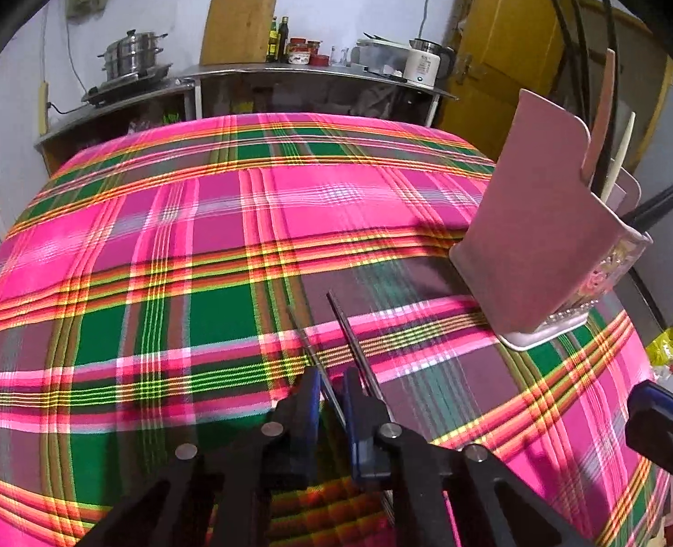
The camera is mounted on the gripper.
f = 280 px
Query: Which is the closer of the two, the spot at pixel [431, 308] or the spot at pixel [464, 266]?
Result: the spot at pixel [431, 308]
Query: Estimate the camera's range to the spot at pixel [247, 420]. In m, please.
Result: ~0.105m
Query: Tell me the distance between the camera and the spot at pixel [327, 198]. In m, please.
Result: ~0.225m
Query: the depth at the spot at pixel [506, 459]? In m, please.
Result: ~0.102m
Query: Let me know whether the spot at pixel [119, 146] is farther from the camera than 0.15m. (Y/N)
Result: Y
